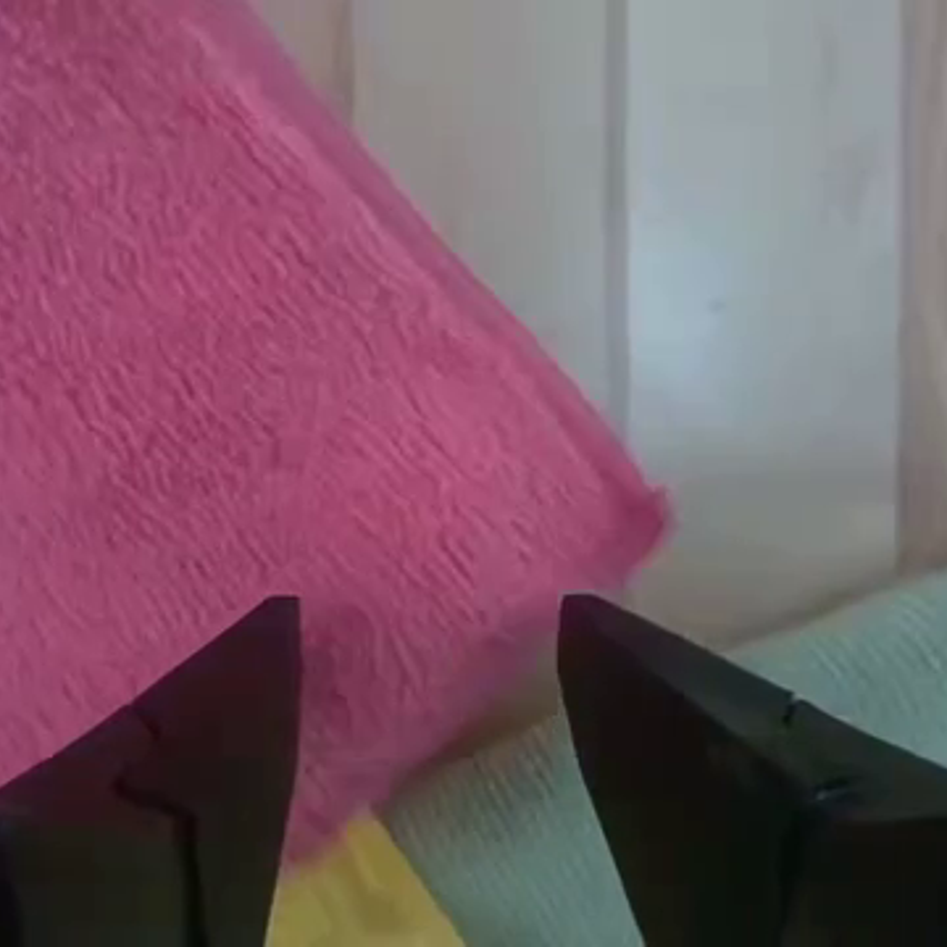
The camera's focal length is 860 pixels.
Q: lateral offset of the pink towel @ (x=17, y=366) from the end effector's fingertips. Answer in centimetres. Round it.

6 left

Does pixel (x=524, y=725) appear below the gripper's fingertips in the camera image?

yep

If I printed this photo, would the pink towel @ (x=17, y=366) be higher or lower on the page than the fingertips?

higher

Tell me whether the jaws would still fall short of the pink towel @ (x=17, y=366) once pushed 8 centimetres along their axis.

nope

